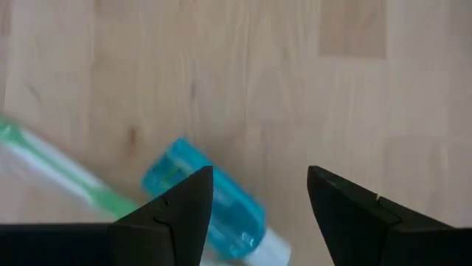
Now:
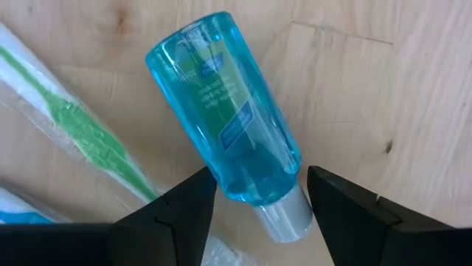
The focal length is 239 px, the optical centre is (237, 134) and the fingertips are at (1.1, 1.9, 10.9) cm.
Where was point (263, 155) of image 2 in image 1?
[239, 215]
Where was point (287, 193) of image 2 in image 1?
[264, 237]
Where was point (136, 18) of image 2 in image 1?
[142, 133]
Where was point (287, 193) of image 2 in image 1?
[263, 237]
